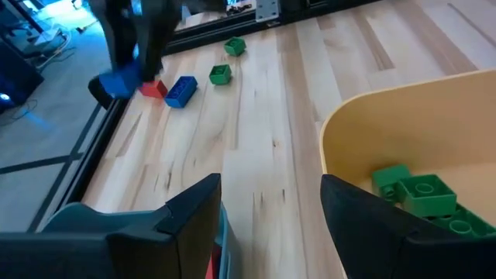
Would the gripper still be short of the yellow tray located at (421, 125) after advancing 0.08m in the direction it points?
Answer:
Yes.
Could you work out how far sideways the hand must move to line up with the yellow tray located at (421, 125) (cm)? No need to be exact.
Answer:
14cm to the right.
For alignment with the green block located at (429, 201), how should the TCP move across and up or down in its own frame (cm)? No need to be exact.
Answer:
13cm to the right / 6cm down.
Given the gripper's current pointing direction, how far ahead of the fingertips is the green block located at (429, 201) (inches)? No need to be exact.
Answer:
3in.
